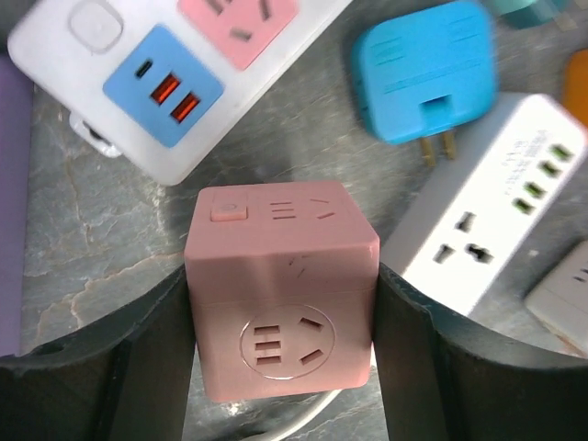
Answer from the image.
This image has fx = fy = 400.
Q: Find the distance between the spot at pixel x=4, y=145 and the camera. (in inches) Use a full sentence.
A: From the viewpoint of this photo, the spot at pixel x=4, y=145 is 6.1 in away.
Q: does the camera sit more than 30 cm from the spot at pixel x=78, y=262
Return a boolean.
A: false
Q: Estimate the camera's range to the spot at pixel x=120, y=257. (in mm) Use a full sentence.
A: Looking through the camera, the spot at pixel x=120, y=257 is about 200 mm away.
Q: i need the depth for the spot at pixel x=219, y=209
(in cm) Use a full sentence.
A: Measured from the camera, the spot at pixel x=219, y=209 is 13.8 cm away.
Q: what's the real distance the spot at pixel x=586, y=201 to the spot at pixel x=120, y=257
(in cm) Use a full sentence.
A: The spot at pixel x=586, y=201 and the spot at pixel x=120, y=257 sit about 27.4 cm from each other.
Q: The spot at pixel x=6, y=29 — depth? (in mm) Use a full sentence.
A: Seen from the camera, the spot at pixel x=6, y=29 lies at a depth of 162 mm.
